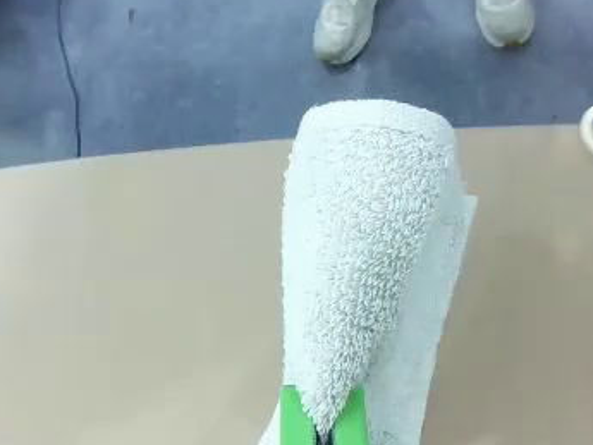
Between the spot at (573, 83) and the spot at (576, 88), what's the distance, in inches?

Approximately 0.5 in.

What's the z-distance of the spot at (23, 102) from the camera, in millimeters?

Approximately 1726 mm.

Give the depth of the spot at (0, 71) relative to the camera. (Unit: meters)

Approximately 1.797 m.

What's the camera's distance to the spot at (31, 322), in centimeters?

Approximately 43.4 cm.

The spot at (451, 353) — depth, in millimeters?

Approximately 324 mm.

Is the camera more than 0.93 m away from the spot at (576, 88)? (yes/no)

Yes.

